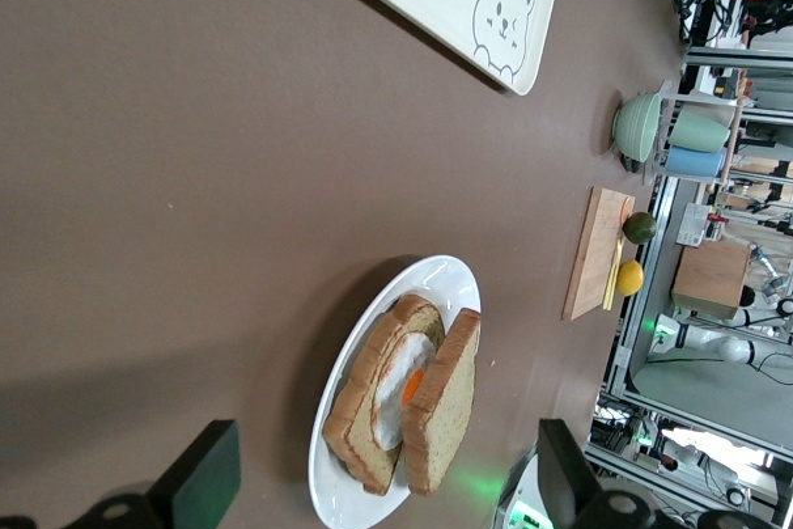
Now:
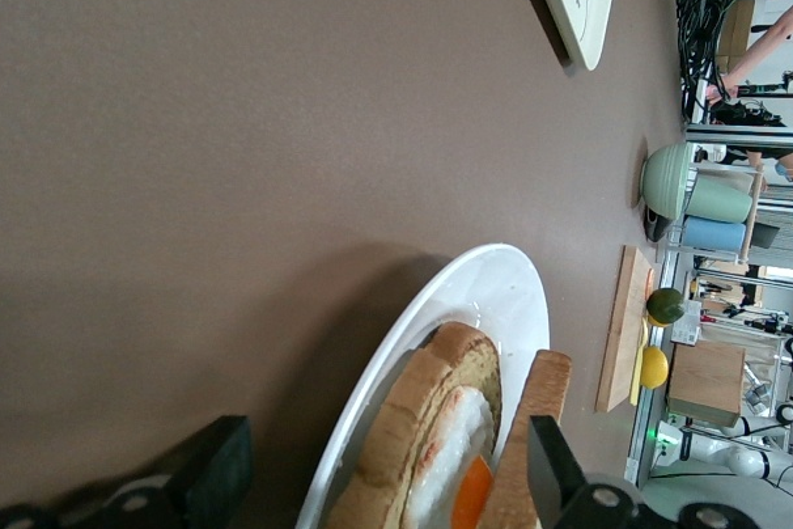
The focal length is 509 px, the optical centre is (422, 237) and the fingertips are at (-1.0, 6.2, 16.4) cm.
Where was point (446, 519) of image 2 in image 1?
[399, 400]
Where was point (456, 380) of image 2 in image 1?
[405, 330]
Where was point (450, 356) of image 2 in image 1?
[402, 318]
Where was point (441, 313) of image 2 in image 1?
[402, 291]
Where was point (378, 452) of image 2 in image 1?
[361, 369]
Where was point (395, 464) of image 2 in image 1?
[368, 376]
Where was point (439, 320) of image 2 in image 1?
[400, 294]
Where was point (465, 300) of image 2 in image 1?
[418, 282]
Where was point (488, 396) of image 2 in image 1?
[433, 333]
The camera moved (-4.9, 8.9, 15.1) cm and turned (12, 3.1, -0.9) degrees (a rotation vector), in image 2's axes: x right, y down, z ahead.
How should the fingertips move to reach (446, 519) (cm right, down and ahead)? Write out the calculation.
Match in image 1: (399, 400)
Lens distortion: small
Without the rotation = (399, 400) rotated by (-12, -3.1, 0.9) degrees = (364, 528)
Disparity in x = 364 - 446 = -82 px
Pixels from centre = 364 - 422 = -58 px
Depth = (focal length × move right - pixels from centre × move ahead) / disparity = (509 × (-4.9) - (-58) × 15.1) / (-82) = (-2494.1 - (-875.8)) / (-82) = -1618.3 / (-82) = 19.7 cm
Right of the camera ≈ 1.0 cm
Down from the camera ≈ 11.1 cm
From the fingertips = (right, down, depth) - fingertips = (1.0, 11.1, 19.7) - (-1.0, 6.2, 16.4) = (2.0, 4.9, 3.3) cm
Is that point where the fingertips would close? no
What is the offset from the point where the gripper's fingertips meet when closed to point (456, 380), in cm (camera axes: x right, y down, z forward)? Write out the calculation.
Match in image 1: (405, 330)
Lens distortion: small
Without the rotation = (405, 330) rotated by (-12, -3.1, 0.9) degrees = (373, 446)
Disparity in x = 373 - 456 = -83 px
Pixels from centre = 373 - 422 = -49 px
Depth = (focal length × move right - pixels from centre × move ahead) / disparity = (509 × (-4.9) - (-49) × 15.1) / (-83) = (-2494.1 - (-739.9)) / (-83) = -1754.2 / (-83) = 21.1 cm
Right of the camera = (x - centre x) × depth / focal length = (456 - 422) × 21.1 / 509 = 1.4 cm
Down from the camera = (y - centre y) × depth / focal length = (380 - 237) × 21.1 / 509 = 5.9 cm
From the fingertips = (right, down, depth) - fingertips = (1.4, 5.9, 21.1) - (-1.0, 6.2, 16.4) = (2.4, -0.3, 4.7) cm
Is that point where the fingertips would close? no
